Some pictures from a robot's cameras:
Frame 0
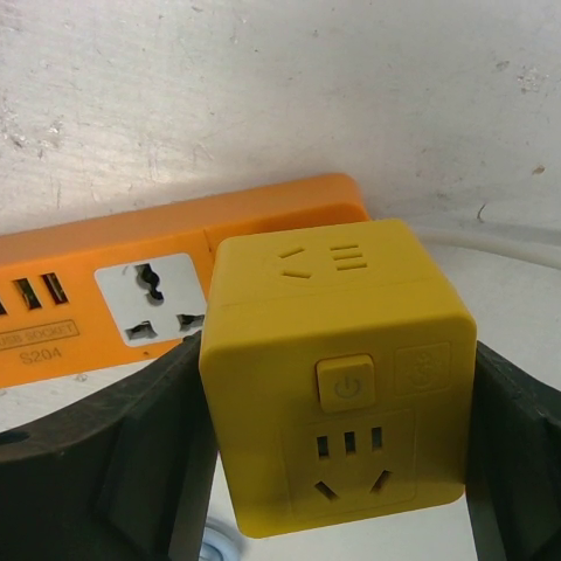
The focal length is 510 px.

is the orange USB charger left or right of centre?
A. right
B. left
B.
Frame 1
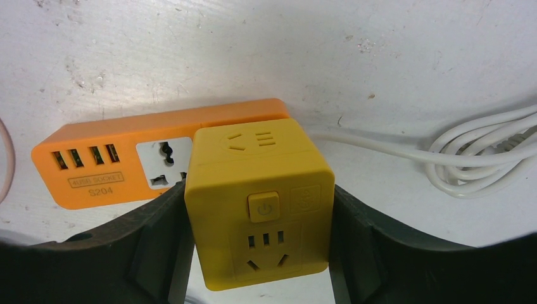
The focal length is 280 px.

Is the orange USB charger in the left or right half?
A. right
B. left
B.
